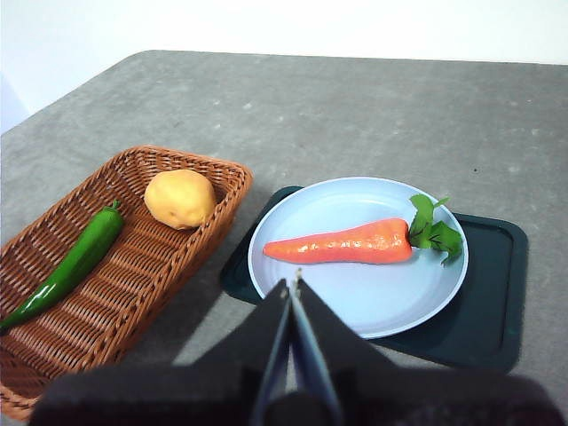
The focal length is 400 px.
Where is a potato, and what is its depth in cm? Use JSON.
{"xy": [179, 198], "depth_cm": 40.0}
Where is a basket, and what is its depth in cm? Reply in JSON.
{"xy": [107, 303], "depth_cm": 38.9}
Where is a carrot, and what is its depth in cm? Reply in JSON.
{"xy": [346, 242], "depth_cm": 37.0}
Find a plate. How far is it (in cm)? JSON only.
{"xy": [355, 303], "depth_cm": 35.4}
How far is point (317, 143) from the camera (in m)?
0.571
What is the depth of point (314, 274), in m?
0.385
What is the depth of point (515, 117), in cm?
53.9
